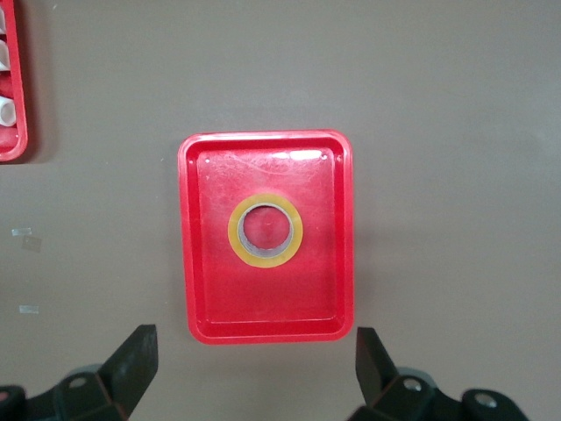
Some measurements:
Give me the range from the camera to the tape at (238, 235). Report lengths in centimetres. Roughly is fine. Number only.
50
